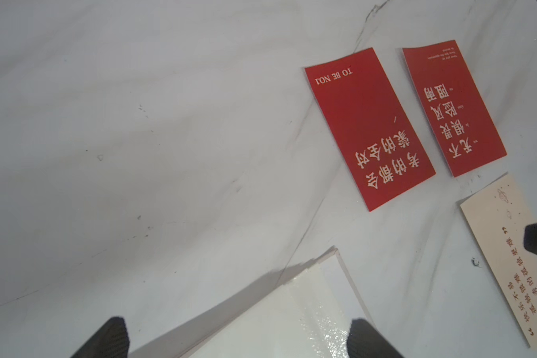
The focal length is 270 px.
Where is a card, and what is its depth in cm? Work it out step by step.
Pixel: (371, 129)
Opposite edges: (336, 60), (402, 192)
Size in the image = √((402 − 336)² + (192 − 60)²) = 148 px
Real size ≈ 14.1 cm
Depth = focal length × real size ÷ size in the image = 270 × 14.1 ÷ 148 = 25.7 cm
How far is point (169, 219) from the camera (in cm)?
20.4
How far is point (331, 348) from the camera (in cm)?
20.9
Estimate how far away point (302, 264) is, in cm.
22.2
